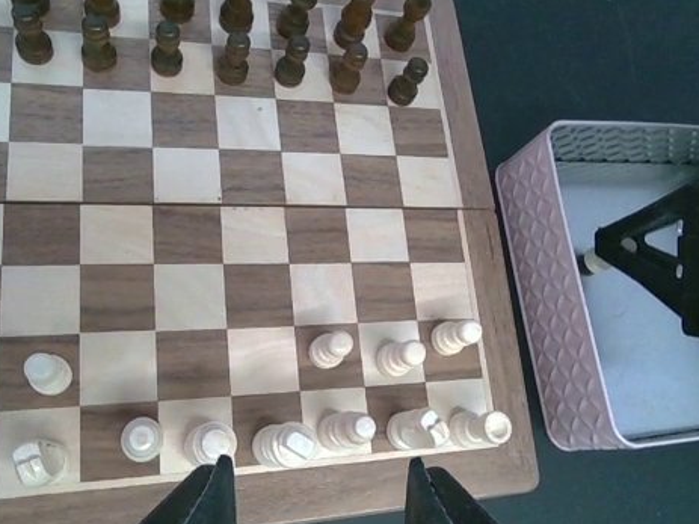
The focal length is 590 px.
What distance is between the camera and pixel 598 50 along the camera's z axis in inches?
16.56

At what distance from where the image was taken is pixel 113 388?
0.235 metres

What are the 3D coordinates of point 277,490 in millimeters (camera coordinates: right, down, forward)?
(-31, 96, 244)

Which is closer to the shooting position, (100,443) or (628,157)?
(100,443)

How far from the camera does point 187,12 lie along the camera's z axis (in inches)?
11.64

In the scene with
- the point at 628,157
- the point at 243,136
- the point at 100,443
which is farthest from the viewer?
the point at 628,157

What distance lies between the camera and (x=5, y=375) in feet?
0.734

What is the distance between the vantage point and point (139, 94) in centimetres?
27.9

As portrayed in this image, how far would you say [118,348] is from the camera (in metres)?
0.241

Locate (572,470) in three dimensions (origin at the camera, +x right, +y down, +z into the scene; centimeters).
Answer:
(12.0, 11.2, 31.7)

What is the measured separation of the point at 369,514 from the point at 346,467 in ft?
0.074

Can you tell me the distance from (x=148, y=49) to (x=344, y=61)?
96 mm

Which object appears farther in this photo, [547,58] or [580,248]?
[547,58]

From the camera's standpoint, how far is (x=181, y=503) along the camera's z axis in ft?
0.239

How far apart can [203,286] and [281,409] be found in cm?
6.5

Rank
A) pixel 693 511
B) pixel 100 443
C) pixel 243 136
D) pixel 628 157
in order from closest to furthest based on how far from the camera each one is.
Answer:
pixel 100 443, pixel 243 136, pixel 693 511, pixel 628 157

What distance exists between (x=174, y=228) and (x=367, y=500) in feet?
0.485

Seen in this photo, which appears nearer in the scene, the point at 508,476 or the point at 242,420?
the point at 242,420

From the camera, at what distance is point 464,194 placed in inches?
12.51

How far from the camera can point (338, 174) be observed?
11.75 inches

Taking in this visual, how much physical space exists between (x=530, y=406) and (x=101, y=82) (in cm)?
27.2

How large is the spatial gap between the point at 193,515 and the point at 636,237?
0.998ft

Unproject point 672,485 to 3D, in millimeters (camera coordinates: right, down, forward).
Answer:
(182, 126, 334)
